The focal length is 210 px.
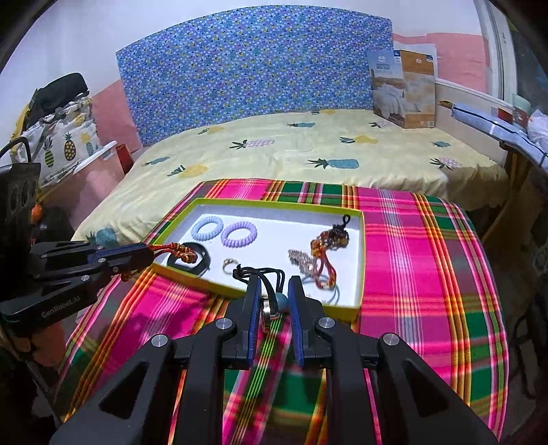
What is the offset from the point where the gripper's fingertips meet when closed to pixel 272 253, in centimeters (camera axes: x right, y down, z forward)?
(-0.2, -0.6, 14.7)

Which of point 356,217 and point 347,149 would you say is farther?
point 347,149

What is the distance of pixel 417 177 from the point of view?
1.743ft

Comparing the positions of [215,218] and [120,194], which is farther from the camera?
[120,194]

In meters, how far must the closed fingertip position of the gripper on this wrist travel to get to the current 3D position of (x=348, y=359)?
0.08

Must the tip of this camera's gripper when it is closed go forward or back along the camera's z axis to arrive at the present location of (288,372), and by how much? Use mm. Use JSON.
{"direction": "forward", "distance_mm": 31}

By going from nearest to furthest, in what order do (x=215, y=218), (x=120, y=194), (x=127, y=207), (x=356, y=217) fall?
(x=356, y=217) → (x=215, y=218) → (x=127, y=207) → (x=120, y=194)

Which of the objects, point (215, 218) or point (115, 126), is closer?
point (215, 218)

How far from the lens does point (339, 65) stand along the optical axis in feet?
3.46

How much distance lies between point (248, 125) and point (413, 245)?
115.6 centimetres

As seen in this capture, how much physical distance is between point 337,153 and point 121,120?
1448 mm

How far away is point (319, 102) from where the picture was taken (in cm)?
123.4

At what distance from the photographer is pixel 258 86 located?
1.13m

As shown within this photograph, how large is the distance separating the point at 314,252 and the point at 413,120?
1283 millimetres

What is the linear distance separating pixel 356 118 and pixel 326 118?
0.632ft

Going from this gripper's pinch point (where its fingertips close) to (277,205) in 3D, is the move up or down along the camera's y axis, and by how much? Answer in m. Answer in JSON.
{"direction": "up", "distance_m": 0.073}

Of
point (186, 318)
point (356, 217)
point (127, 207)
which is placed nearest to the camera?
point (186, 318)

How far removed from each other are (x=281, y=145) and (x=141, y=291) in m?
0.77

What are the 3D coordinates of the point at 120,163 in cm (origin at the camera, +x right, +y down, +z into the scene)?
(-96.0, -42.1, 102.7)

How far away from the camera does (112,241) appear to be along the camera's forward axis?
20.63 inches

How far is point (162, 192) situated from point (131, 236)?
0.18 m

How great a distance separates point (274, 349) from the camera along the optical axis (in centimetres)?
18.0

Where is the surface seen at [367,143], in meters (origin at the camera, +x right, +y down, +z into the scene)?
(0.403, -0.369, 0.780)

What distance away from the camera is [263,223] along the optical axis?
0.33 m

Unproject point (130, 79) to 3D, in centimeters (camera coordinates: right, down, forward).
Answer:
(-97.4, -103.2, 91.3)

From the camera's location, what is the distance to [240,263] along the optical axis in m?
0.27

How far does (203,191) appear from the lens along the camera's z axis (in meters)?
0.43
